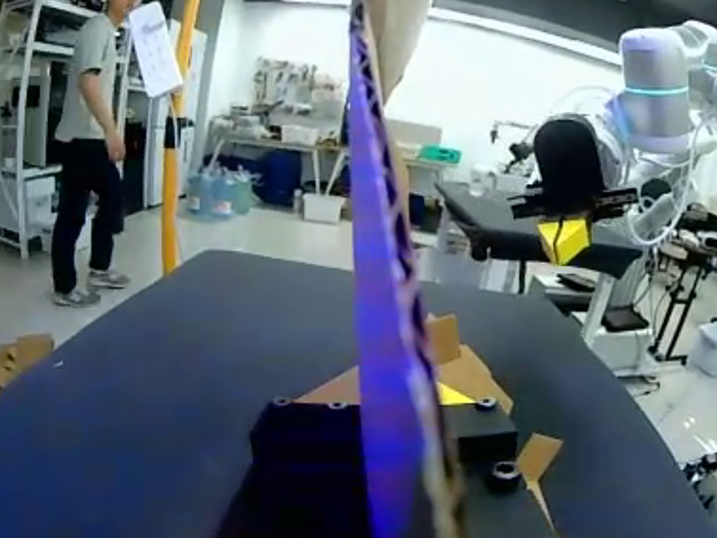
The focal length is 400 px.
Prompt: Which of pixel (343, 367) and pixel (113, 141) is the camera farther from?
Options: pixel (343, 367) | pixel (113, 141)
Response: pixel (113, 141)

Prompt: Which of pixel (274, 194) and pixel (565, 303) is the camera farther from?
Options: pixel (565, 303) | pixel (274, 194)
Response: pixel (274, 194)

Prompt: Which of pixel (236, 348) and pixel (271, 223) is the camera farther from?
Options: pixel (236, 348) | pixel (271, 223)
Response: pixel (271, 223)

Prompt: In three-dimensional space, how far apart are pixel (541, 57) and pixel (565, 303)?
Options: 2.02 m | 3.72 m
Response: 3.72 m

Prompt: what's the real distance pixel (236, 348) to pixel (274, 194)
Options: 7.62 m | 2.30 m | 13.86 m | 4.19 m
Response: 4.19 m

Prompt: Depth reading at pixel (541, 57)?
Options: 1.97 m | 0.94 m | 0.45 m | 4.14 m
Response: 4.14 m

